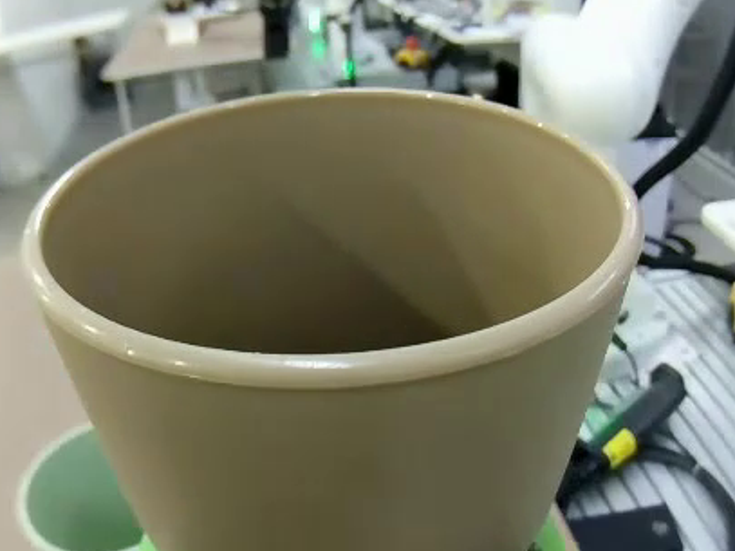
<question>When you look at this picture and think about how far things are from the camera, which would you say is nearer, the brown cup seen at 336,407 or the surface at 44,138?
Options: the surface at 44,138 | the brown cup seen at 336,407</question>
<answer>the brown cup seen at 336,407</answer>
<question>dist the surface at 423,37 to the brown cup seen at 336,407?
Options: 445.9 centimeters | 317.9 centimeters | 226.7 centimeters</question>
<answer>226.7 centimeters</answer>
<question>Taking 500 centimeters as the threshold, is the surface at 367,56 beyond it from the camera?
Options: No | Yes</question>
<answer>No</answer>
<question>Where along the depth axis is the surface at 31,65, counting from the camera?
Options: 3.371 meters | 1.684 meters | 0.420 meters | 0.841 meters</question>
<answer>3.371 meters</answer>
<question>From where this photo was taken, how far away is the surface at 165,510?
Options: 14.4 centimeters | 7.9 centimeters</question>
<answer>7.9 centimeters</answer>
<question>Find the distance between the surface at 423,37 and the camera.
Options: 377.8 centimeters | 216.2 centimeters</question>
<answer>216.2 centimeters</answer>
